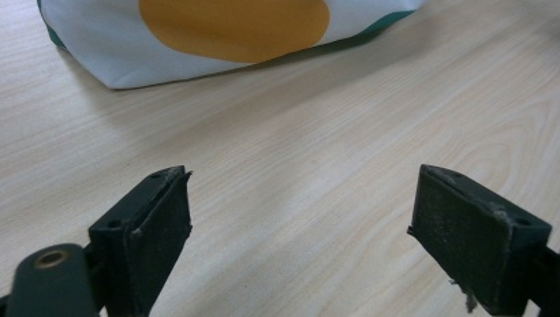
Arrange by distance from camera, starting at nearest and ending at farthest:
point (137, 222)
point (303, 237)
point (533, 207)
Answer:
1. point (137, 222)
2. point (303, 237)
3. point (533, 207)

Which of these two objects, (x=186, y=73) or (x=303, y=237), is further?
(x=186, y=73)

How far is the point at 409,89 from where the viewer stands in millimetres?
232

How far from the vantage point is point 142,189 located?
79mm

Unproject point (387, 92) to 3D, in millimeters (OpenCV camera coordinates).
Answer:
(81, -50, 225)

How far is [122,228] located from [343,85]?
192 millimetres

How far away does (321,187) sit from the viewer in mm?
162

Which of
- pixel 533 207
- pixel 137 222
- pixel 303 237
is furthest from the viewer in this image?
pixel 533 207

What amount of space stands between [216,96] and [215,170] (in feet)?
0.193

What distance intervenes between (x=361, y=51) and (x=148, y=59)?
0.171 meters

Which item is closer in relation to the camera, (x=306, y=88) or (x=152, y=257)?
(x=152, y=257)

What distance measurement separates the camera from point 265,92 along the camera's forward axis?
0.666 feet

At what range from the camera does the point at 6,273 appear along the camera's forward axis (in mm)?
102

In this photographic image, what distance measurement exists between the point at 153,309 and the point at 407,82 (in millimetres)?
229

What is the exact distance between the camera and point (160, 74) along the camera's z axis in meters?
0.187

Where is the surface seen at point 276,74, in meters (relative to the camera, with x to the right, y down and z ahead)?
(-0.003, -0.062, 0.217)

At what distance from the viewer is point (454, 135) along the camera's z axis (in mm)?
206

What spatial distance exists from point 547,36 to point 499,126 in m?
0.197

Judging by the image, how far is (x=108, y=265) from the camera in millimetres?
63

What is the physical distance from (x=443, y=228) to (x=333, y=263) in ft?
0.215

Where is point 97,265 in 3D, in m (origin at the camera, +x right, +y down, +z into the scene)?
(-0.039, 0.023, 0.062)

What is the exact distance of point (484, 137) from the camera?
0.690ft

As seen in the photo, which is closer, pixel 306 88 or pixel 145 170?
pixel 145 170
